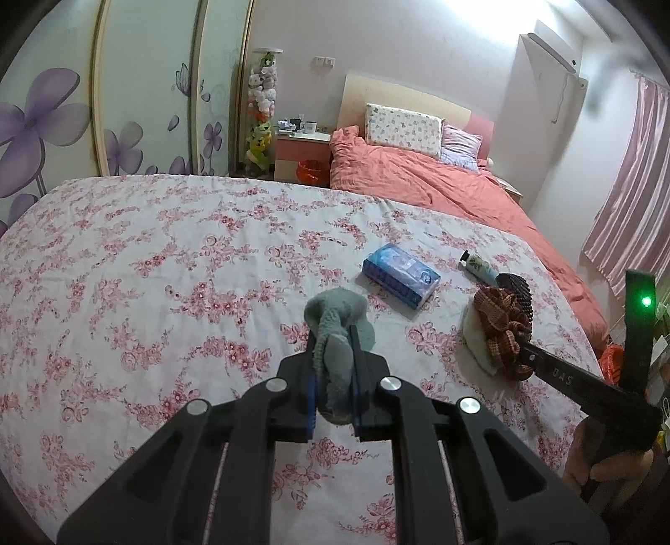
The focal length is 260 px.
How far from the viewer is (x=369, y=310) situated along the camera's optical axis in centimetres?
23.9

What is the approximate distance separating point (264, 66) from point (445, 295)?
2.121 m

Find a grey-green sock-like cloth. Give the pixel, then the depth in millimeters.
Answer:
(335, 319), 107 millimeters

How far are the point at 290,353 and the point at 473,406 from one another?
152mm

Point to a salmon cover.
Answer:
(439, 188)

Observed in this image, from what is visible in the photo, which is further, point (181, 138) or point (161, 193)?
point (181, 138)

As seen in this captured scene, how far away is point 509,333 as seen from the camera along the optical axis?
186 millimetres

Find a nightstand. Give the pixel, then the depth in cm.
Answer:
(299, 147), 180.3 cm

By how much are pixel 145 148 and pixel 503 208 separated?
2073 millimetres

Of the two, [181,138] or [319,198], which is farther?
[181,138]

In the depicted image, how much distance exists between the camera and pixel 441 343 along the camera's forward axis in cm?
22.2

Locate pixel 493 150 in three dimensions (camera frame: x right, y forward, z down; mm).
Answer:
(1664, 2072, -1274)

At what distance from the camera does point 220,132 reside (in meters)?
1.627

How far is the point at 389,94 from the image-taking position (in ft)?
5.689

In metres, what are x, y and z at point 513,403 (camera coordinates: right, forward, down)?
(0.170, 0.176, 0.123)

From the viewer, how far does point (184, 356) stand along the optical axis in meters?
0.166

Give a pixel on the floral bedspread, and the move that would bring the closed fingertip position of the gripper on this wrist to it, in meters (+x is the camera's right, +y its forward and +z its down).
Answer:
[166,272], offset (-0.170, 0.094, -0.036)

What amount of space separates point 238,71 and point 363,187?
1.598 m

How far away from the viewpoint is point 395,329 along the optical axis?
0.744 ft

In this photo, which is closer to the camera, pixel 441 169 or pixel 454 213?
pixel 454 213

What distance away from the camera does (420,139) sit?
1814 mm
